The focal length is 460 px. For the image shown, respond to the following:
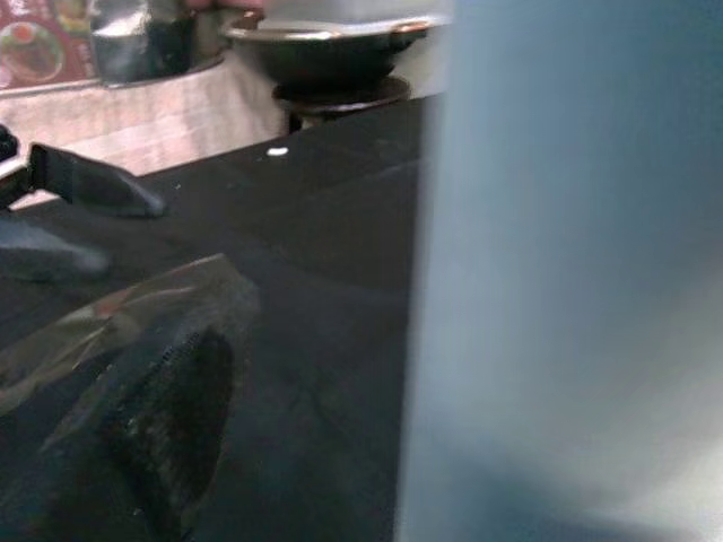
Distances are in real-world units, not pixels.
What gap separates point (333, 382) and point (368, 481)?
5.7 centimetres

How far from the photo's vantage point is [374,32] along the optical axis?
68.2 centimetres

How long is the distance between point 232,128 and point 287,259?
513mm

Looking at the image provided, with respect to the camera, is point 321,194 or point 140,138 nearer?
point 321,194

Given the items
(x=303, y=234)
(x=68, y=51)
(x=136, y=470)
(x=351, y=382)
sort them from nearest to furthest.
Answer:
(x=136, y=470) → (x=351, y=382) → (x=303, y=234) → (x=68, y=51)

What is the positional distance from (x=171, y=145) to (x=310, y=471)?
2.109ft

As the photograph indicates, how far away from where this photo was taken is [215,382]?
2.88 inches

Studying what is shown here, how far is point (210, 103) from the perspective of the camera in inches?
28.95

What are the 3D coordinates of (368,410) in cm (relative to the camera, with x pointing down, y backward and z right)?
(7.3, -23.0, 0.3)

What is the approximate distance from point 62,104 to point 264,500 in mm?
616

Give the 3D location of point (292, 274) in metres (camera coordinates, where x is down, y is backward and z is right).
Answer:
(0.007, -0.325, -0.050)

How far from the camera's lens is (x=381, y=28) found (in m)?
0.69

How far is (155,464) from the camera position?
0.06 metres

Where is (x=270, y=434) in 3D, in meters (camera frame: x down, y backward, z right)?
(0.081, -0.217, -0.044)

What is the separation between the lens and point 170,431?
0.07m

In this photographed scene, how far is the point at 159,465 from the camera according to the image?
0.209 feet

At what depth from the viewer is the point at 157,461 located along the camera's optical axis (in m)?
0.06

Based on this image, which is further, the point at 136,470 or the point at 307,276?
the point at 307,276

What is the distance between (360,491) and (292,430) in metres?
0.04

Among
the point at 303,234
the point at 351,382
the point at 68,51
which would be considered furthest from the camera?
the point at 68,51

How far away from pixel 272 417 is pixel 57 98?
0.58 metres

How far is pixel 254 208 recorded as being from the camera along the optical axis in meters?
0.42

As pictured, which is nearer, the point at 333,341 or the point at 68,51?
the point at 333,341
